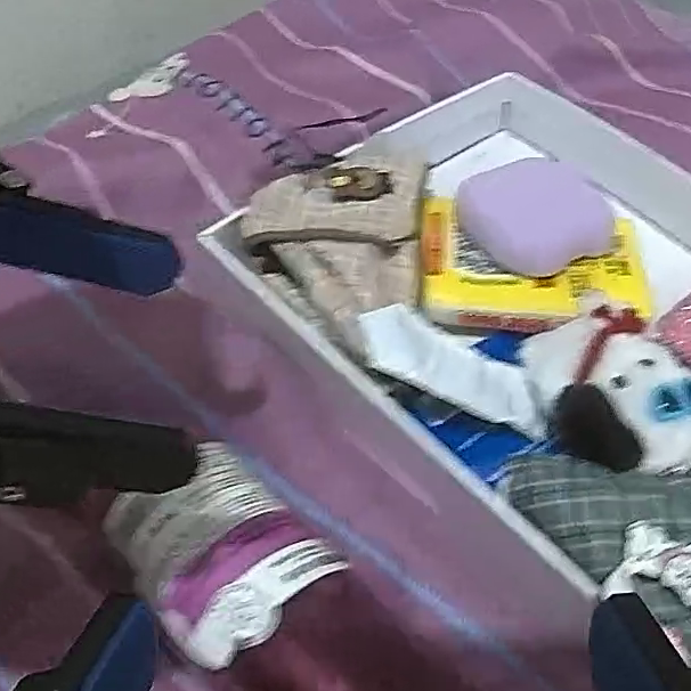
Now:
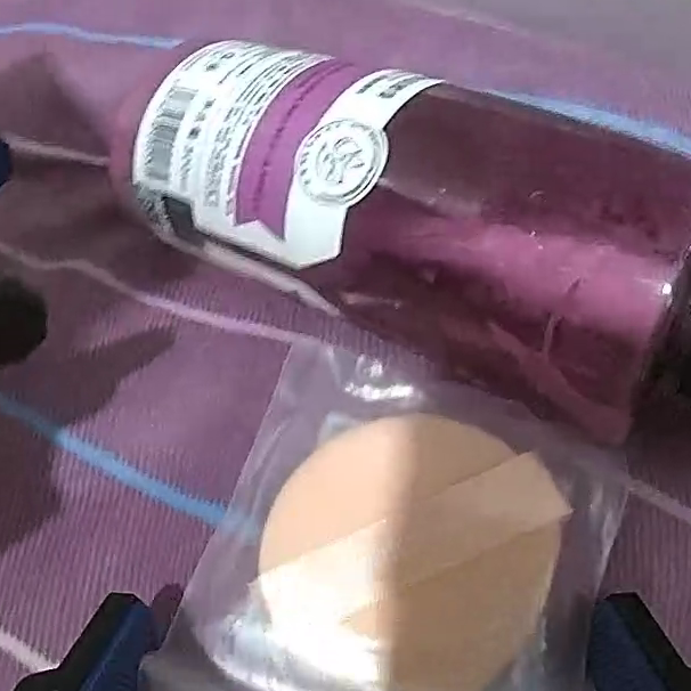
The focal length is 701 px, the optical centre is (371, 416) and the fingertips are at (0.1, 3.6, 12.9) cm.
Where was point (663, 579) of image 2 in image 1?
out of view
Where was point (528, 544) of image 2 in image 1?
out of view
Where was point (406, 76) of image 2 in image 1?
[310, 562]
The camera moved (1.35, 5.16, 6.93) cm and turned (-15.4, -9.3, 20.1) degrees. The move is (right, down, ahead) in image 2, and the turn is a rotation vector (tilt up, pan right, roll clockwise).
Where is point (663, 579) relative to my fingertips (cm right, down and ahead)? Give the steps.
Same point in image 1: out of view, so can't triangulate
Estimated depth ≈ 11.3 cm
Right of the camera ≈ 5.1 cm
Down from the camera ≈ 2.9 cm
From the fingertips = (right, down, depth) − fingertips = (5.1, 2.9, 11.3) − (0.1, 3.6, 12.9) = (5.0, -0.7, -1.6) cm
Would closing now pinch that exact spot? maybe
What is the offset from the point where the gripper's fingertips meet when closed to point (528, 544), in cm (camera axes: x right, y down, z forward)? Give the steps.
Same point in image 1: out of view, so can't triangulate
Estimated depth ≈ 11.1 cm
Right of the camera = (x − centre x) × depth ÷ focal length = (528 − 371) × 11.1 ÷ 701 = 2.5 cm
Down from the camera = (y − centre y) × depth ÷ focal length = (544 − 416) × 11.1 ÷ 701 = 2.0 cm
From the fingertips = (right, down, depth) − fingertips = (2.5, 2.0, 11.1) − (0.1, 3.6, 12.9) = (2.4, -1.6, -1.8) cm
Would closing now pinch that exact spot? no
